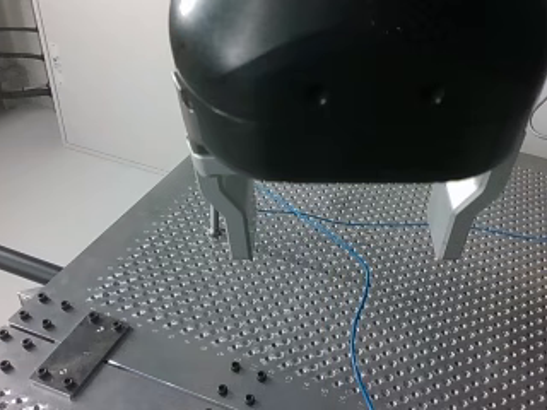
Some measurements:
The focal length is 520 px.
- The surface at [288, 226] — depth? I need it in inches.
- I'd say 29.8 in.
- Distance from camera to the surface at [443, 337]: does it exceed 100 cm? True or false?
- false
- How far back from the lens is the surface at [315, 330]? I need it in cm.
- The surface at [315, 330] sits about 60.1 cm away.
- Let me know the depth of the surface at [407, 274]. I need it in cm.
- I'd say 68.8 cm.
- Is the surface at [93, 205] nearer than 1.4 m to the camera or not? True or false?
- false
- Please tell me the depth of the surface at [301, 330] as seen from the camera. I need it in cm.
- The camera is 60.0 cm from the surface at [301, 330].
